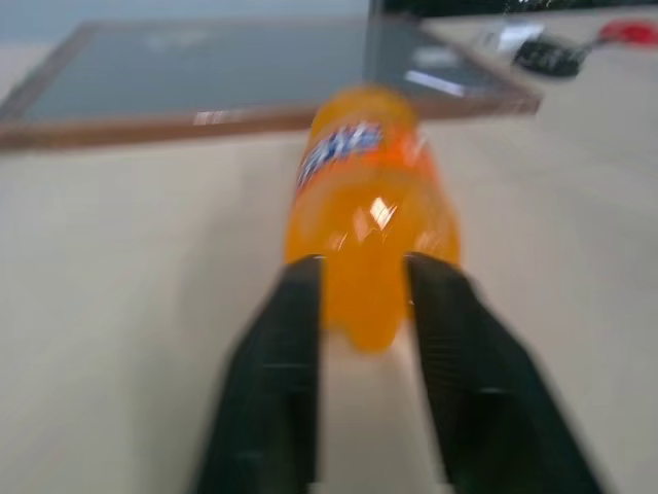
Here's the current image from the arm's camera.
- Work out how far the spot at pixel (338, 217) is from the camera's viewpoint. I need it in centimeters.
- Roughly 11.5 cm
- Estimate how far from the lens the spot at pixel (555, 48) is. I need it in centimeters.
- Roughly 39.1 cm
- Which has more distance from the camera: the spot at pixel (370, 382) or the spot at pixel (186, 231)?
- The spot at pixel (186, 231)
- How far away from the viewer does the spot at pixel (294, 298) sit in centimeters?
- Roughly 7.7 cm
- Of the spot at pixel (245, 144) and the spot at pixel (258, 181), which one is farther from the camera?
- The spot at pixel (245, 144)
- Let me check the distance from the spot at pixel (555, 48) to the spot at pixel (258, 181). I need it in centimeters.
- Roughly 34.8 cm
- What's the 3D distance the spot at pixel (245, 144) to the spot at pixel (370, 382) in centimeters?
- Roughly 19.3 cm
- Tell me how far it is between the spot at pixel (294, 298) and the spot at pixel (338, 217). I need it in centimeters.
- Roughly 4.3 cm
